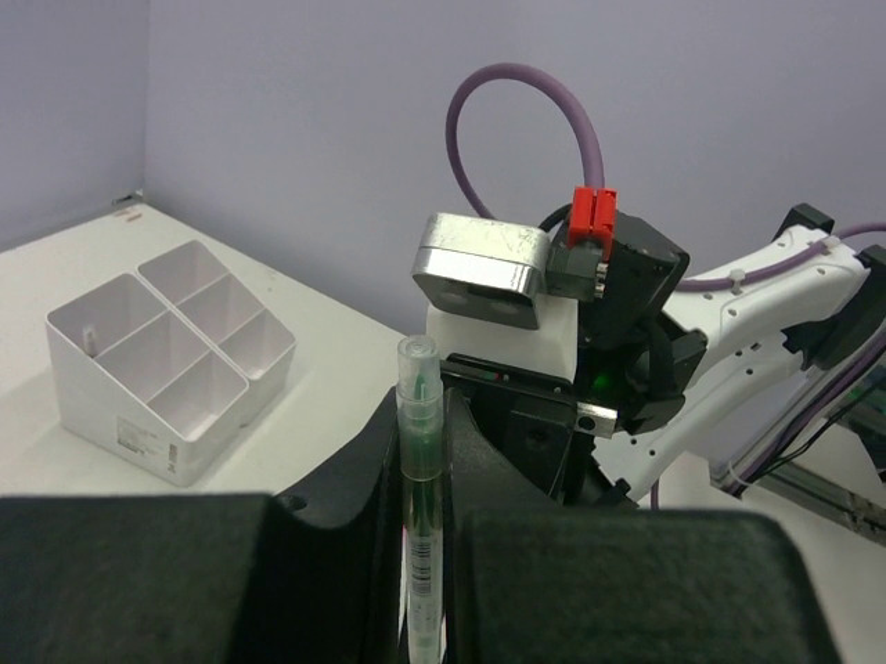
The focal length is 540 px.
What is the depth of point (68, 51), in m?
0.664
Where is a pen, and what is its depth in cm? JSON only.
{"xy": [420, 386], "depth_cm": 11.4}
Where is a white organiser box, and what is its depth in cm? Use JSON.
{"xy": [170, 356], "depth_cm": 53.9}
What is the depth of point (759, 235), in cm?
64.3
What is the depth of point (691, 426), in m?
0.472
